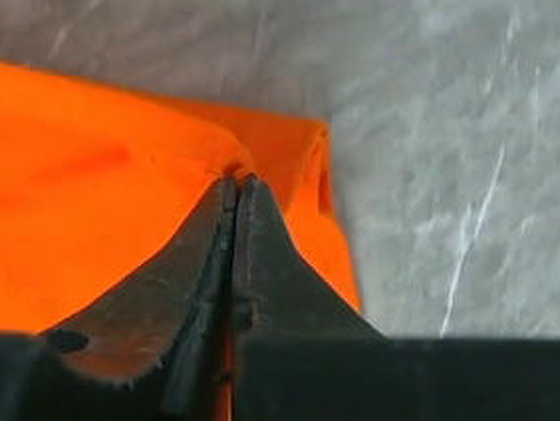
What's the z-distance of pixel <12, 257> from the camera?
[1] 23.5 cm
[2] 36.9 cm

1

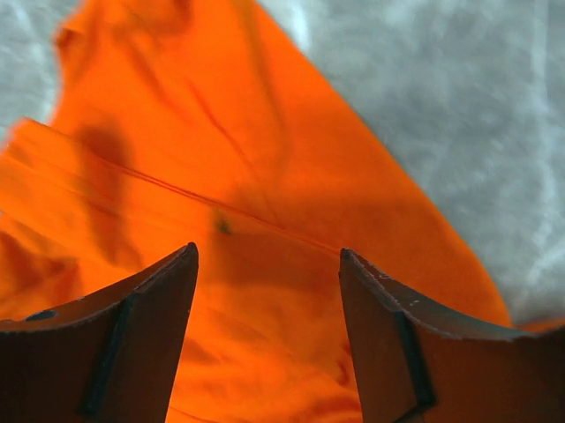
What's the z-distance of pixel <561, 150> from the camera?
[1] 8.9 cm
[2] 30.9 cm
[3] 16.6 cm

3

